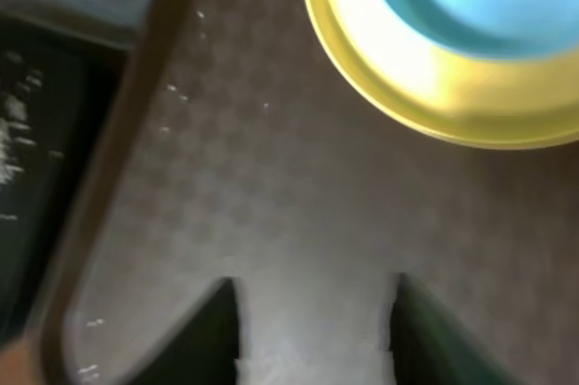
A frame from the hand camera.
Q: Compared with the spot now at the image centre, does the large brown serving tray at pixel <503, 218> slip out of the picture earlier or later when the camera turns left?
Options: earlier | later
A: earlier
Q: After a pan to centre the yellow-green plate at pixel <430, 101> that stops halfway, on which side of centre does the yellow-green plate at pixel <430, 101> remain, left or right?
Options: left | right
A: right
